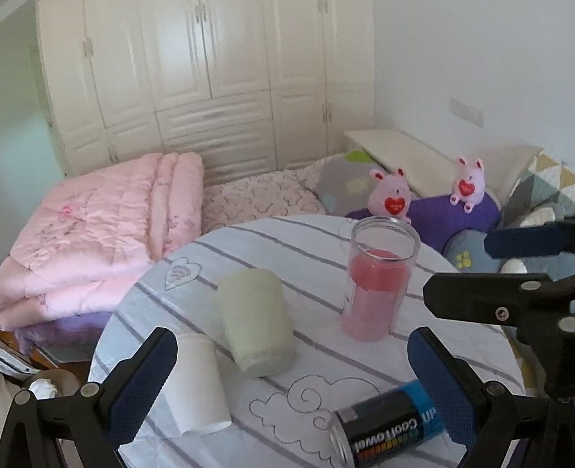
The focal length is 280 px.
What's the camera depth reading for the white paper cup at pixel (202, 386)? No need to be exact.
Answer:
roughly 22 cm
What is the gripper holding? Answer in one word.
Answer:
Nothing
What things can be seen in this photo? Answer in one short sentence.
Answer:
There is a round table with a white cup, a pale green cup, a clear-lidded jar with reddish contents and a dark blue packet, with pink bedding, seats and white cabinets behind it.
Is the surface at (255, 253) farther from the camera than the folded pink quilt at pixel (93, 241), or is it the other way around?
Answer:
the folded pink quilt at pixel (93, 241)
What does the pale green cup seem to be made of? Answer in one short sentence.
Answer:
It seems to be made of plastic.
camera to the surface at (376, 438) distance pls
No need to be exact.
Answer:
roughly 17 cm
